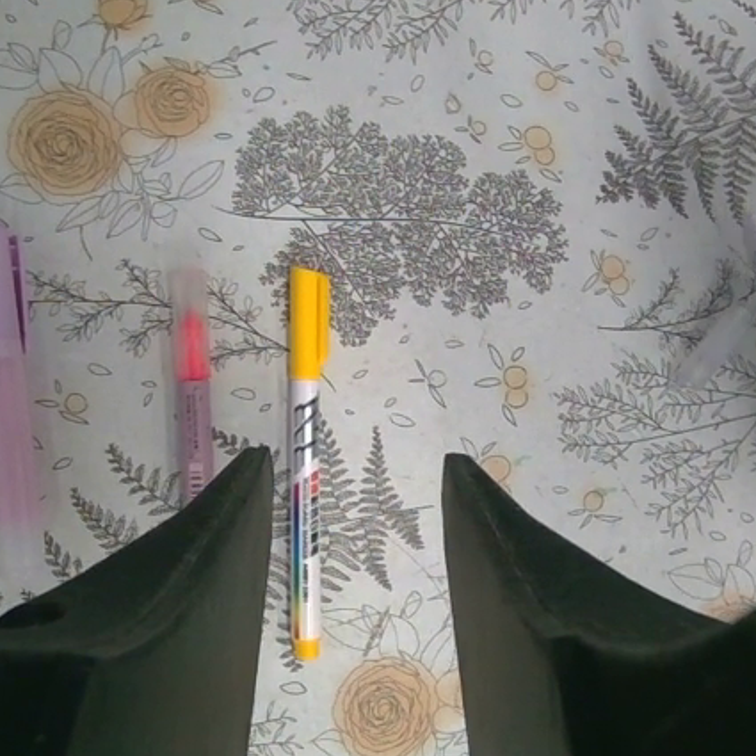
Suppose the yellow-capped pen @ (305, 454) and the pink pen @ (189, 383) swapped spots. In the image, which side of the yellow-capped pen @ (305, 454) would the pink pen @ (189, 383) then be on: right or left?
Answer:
Right
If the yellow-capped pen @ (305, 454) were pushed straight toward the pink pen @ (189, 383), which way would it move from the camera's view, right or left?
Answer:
Left
